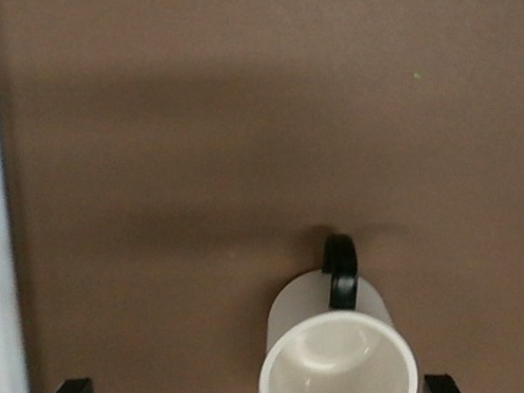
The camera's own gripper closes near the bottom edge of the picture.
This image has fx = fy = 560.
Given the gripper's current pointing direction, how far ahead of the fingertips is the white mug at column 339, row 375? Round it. 24 centimetres in the pointing direction.
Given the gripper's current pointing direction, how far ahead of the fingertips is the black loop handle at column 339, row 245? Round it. 20 centimetres in the pointing direction.
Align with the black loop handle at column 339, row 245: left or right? Right for the black loop handle at column 339, row 245.
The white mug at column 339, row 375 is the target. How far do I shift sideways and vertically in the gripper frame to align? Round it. The alignment correction needed for the white mug at column 339, row 375 in the tool frame is 5 centimetres right and 11 centimetres down.
